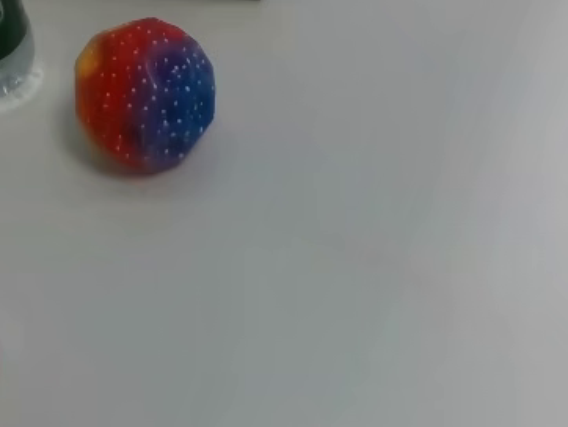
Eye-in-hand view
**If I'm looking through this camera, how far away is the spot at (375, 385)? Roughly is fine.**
approximately 40 centimetres

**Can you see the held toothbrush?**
no

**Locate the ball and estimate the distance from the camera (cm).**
(145, 94), 42 centimetres

